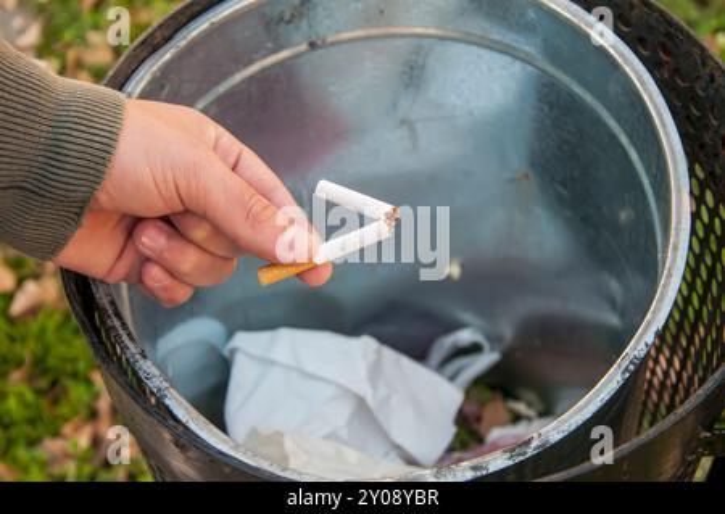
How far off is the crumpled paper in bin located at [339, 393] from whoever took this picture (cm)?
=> 123.3
